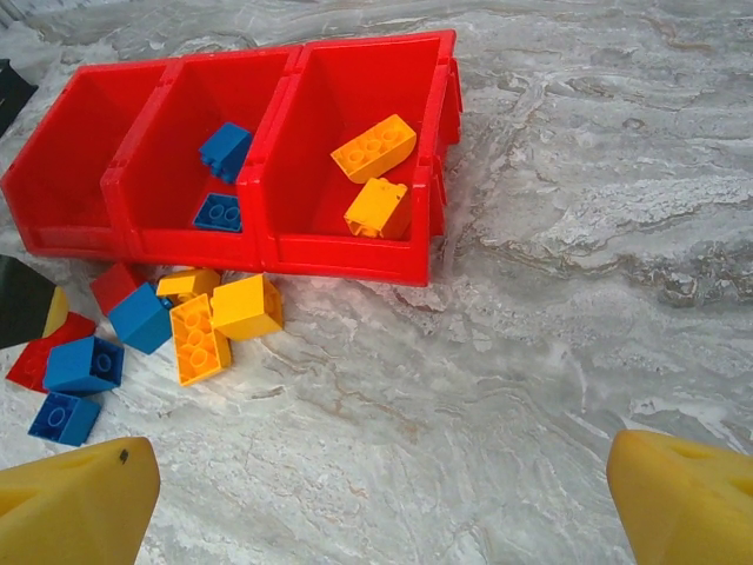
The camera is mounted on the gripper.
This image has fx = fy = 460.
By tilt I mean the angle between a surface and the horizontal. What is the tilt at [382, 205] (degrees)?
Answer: 2 degrees.
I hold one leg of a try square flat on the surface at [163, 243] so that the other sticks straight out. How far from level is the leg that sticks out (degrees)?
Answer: 39 degrees.
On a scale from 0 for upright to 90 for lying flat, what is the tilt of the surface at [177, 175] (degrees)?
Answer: 1 degree.
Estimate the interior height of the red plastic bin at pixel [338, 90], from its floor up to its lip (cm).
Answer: 7.5 centimetres.
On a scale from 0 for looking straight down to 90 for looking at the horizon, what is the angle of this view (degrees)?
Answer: 31 degrees.
